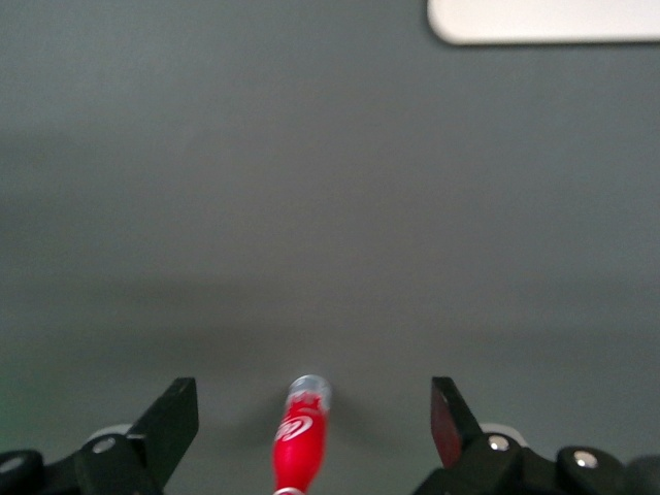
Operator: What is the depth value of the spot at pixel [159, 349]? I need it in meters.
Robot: 0.495
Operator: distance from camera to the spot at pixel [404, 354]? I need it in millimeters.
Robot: 485
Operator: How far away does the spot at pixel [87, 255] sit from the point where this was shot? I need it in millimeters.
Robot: 468
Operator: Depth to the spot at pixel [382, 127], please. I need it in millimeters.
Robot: 419
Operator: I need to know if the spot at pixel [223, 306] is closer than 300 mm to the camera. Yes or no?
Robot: no
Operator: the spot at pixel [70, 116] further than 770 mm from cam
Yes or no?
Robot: no
